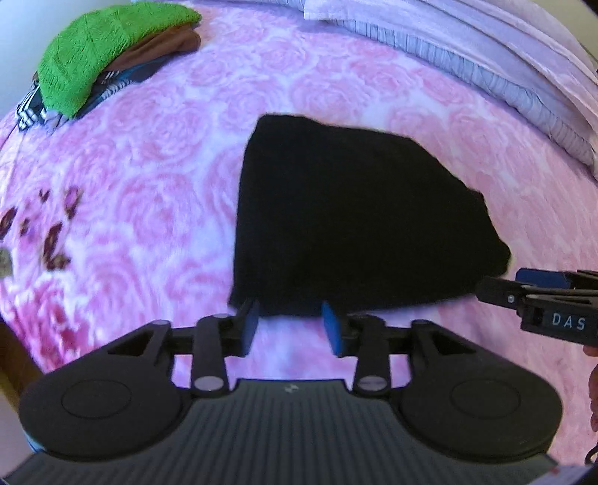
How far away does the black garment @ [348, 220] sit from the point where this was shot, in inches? approximately 10.8 in
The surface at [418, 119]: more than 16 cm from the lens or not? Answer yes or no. yes
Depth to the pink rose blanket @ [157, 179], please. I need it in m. approximately 0.300 m
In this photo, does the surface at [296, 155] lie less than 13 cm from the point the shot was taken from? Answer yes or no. no
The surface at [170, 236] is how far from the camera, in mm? approximately 275 mm
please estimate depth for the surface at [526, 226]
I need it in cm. approximately 32.3 cm
